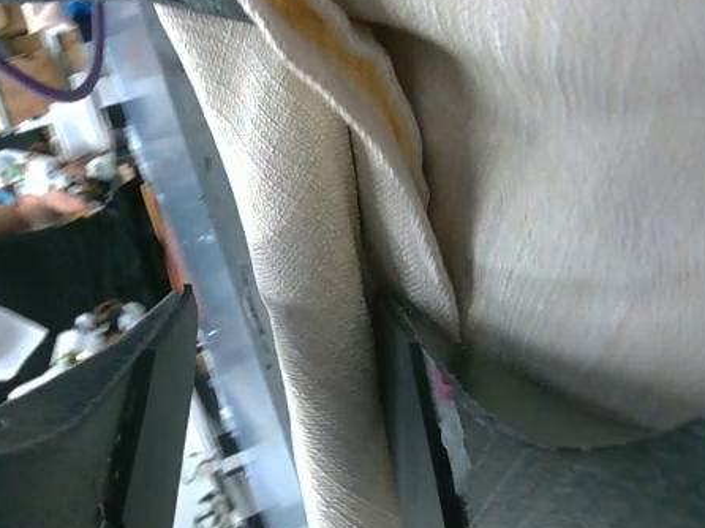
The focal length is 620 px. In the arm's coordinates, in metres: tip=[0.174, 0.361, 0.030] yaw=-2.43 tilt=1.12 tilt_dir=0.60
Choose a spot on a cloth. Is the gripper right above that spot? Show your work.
Cloth: pixel (552, 29)
Going straight down, the gripper lands at: (374, 271)
Gap right in the picture: about 0.035 m
Gap up in the picture: about 0.082 m
Picture right, in the arm's axes = (cos(yaw), sin(yaw)) = (cos(-2.43), sin(-2.43)) = (-0.757, -0.653)
Picture up, in the arm's axes = (-sin(yaw), cos(yaw)) = (0.653, -0.757)
Move = gap right * picture right + gap up * picture up = 0.035 * (-0.757, -0.653) + 0.082 * (0.653, -0.757) = (0.027, -0.085) m
Target = tip + move = (0.174, 0.361) + (0.027, -0.085) = (0.201, 0.276) m
Distance to move = sqrt(0.027^2 + (-0.085)^2) = 0.089 m
Lined up (within 0.02 m)? 0.089 >= 0.02, so no
